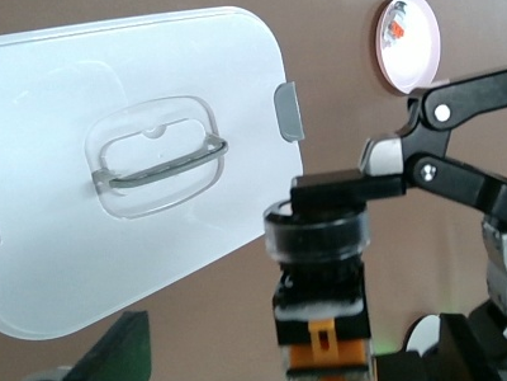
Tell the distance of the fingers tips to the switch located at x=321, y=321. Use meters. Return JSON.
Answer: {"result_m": 0.024}
